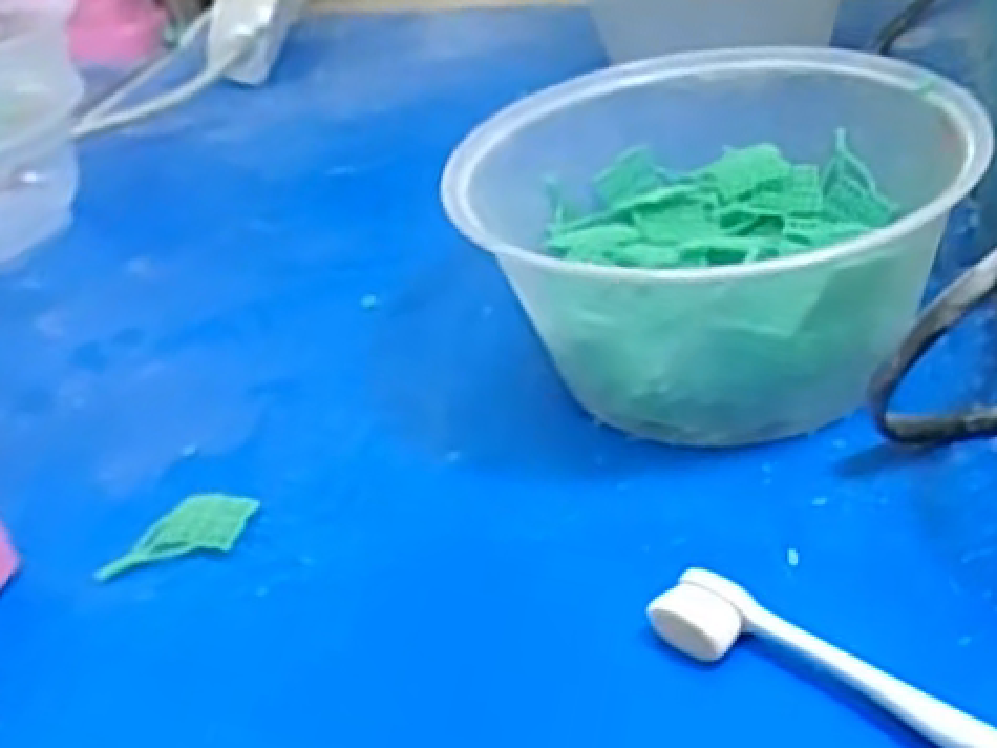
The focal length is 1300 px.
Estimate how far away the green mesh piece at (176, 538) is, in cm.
39.4
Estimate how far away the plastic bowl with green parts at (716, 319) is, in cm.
43.5
